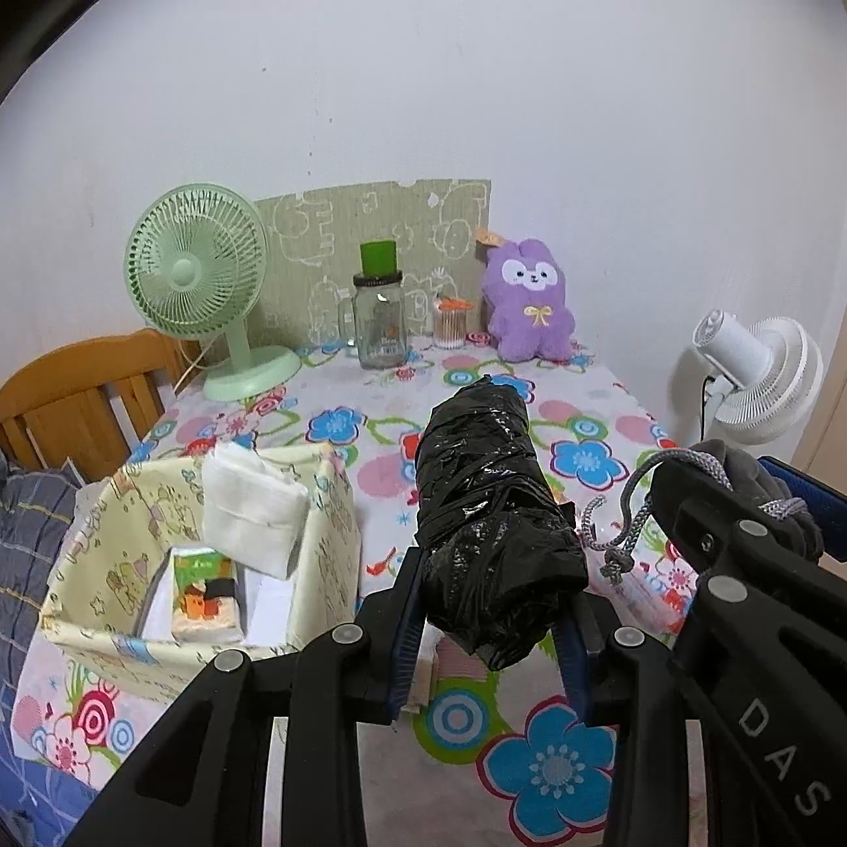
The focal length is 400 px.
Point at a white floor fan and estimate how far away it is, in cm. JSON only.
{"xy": [754, 372], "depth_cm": 63.8}
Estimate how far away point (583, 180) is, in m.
0.575
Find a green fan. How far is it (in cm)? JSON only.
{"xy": [200, 281], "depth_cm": 36.6}
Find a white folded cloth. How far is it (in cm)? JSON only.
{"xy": [252, 509], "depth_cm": 22.7}
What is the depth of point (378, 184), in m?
0.533
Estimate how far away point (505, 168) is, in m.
0.549
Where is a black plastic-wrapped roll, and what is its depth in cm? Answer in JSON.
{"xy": [487, 496], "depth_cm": 11.7}
